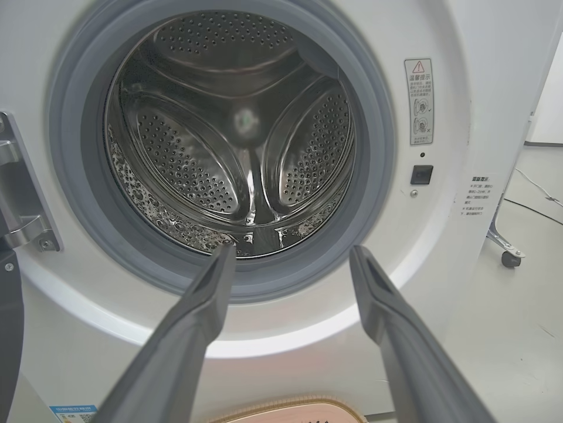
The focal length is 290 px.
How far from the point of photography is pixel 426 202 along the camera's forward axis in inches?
12.05

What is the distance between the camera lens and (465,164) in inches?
10.75

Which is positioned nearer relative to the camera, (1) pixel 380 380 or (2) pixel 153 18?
(2) pixel 153 18

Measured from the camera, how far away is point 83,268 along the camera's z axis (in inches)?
12.26

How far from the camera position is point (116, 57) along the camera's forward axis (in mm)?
251

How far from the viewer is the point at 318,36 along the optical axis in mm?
236

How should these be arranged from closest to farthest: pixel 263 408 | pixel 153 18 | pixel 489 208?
pixel 153 18, pixel 489 208, pixel 263 408

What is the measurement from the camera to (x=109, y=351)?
34.6 cm

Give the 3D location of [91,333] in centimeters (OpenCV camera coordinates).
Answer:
(-21.9, 14.1, 33.2)

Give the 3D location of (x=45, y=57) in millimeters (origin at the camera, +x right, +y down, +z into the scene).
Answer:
(-186, -122, 233)

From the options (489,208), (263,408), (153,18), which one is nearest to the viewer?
(153,18)

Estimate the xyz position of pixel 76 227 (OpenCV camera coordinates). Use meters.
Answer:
(-0.205, 0.016, 0.294)

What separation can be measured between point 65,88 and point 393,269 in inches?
14.49

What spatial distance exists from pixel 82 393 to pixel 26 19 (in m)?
0.434

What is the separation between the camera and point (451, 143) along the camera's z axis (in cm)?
27.5

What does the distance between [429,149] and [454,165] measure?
0.101ft

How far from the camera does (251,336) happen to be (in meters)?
0.363

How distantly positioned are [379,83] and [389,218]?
0.140 meters

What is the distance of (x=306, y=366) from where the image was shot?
1.239 feet

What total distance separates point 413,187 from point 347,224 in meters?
0.081

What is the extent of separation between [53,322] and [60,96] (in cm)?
24.5

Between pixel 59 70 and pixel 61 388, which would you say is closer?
pixel 59 70

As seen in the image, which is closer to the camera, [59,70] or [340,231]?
[59,70]
